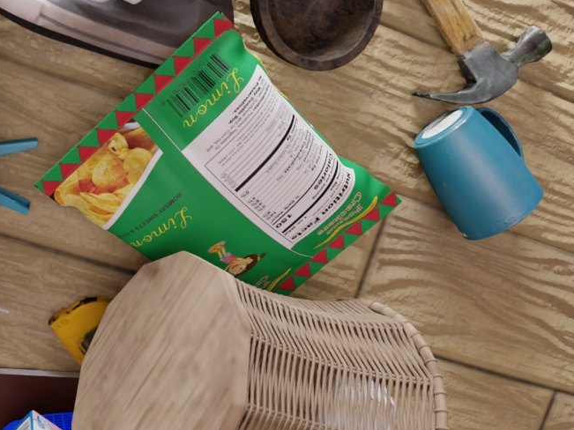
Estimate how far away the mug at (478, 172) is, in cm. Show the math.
Opposite edges: (449, 112), (507, 229)
True size ≈ 12.2 cm
Size in the image = √((507 - 449)² + (229 - 112)²) = 131 px
Focal length ≈ 810 px
Distance from the camera = focal length · true size / size in the image = 810 · 12.2 / 131 = 75.4 cm
